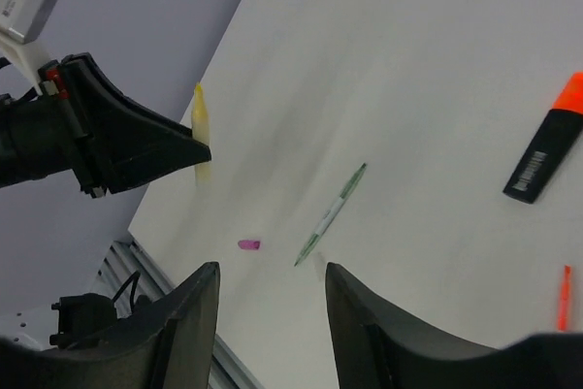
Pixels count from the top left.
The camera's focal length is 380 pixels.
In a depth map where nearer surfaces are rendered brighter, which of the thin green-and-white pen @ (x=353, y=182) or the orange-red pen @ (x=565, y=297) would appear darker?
the thin green-and-white pen
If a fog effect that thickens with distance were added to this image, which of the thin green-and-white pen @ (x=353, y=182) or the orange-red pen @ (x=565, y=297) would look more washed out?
the thin green-and-white pen
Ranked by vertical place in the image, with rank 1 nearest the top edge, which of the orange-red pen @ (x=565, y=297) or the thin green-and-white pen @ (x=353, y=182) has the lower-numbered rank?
the thin green-and-white pen
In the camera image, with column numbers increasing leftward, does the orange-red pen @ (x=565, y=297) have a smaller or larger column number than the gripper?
smaller
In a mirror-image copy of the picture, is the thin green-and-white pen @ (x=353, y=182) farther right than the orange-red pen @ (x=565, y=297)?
yes
